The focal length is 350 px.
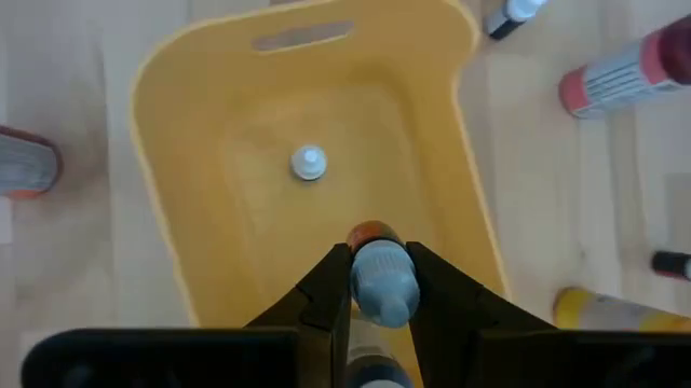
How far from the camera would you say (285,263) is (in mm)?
205

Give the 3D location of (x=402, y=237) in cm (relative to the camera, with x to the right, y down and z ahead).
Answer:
(3.3, 2.5, 21.9)

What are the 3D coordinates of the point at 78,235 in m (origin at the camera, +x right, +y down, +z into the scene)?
(-0.148, 0.021, 0.189)

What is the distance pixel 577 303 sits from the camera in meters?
0.225

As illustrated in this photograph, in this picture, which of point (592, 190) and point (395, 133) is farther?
point (592, 190)

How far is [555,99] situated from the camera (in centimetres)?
24.7

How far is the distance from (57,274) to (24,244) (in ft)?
0.076

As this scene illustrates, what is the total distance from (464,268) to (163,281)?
17.2 cm

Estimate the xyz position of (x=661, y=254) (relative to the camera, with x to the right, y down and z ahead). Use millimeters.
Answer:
(228, 42, 253)

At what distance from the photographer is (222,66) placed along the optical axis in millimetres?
155

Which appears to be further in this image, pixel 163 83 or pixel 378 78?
pixel 378 78

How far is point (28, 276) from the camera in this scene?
184 millimetres

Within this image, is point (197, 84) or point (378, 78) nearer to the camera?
point (197, 84)

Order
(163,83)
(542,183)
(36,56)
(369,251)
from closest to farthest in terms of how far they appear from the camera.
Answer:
(369,251) < (163,83) < (36,56) < (542,183)

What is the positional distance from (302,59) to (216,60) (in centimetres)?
4.5

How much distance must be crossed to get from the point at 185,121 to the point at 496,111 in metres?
0.194

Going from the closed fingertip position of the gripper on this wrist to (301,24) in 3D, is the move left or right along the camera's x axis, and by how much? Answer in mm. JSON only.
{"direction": "left", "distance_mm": 30}

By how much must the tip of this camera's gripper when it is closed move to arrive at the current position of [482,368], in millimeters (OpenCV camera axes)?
(11, 8, -55)

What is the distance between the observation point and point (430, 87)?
0.181 meters

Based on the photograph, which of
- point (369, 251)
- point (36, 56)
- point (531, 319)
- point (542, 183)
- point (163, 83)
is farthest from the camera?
point (542, 183)

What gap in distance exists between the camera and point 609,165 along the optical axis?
0.829 feet

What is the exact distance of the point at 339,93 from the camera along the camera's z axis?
0.698 feet

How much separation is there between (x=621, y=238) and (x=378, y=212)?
0.185 metres

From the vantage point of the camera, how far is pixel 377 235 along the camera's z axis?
100 mm

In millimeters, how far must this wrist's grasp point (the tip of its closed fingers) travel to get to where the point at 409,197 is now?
115

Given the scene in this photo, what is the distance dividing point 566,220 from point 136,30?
300 mm

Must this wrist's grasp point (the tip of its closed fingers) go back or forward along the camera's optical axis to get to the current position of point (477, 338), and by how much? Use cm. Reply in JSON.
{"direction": "back", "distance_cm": 5.4}
